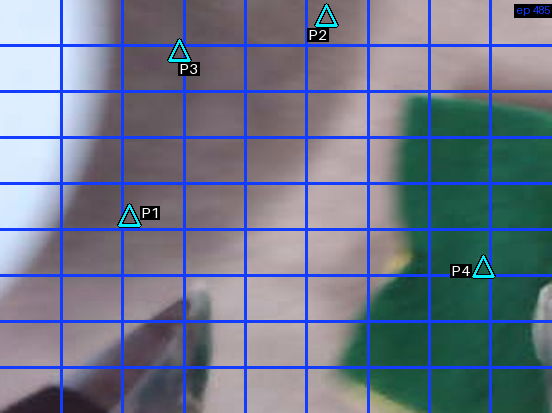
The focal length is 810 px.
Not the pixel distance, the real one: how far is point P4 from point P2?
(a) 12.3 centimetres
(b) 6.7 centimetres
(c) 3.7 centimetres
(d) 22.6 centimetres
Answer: a
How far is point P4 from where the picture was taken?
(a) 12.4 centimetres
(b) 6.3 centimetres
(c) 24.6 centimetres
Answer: c
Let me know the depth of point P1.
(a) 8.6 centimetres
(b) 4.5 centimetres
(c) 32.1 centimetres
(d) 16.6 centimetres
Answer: c
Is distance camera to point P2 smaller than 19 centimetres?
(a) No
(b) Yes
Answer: a
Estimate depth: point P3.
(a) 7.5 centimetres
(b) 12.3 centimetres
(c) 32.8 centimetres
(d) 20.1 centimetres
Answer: c
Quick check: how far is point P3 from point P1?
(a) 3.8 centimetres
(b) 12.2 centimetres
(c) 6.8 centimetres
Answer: c
